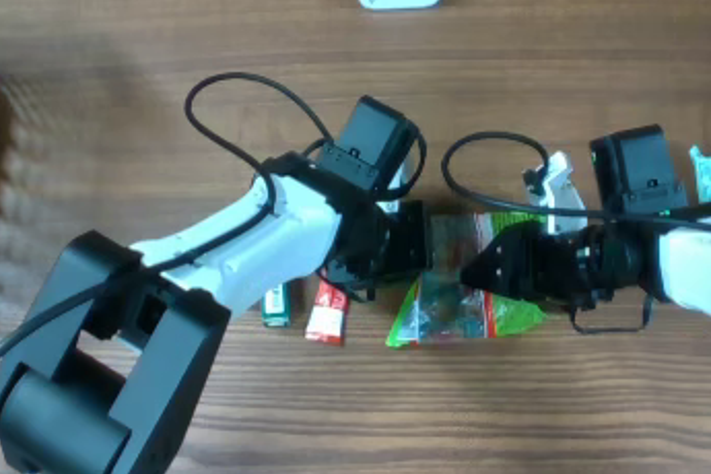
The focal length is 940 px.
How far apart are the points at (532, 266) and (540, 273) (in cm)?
1.2
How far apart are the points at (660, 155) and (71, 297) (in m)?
0.47
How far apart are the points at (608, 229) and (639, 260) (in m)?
0.10
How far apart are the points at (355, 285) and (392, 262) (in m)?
0.04
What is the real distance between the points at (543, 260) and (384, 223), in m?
0.14
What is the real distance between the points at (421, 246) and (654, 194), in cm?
19.9
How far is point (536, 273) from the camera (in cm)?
80.3
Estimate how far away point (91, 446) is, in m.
0.47
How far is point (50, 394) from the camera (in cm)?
48.3
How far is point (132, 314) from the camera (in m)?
0.51
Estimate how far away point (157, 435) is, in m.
0.47
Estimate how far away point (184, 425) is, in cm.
50.8
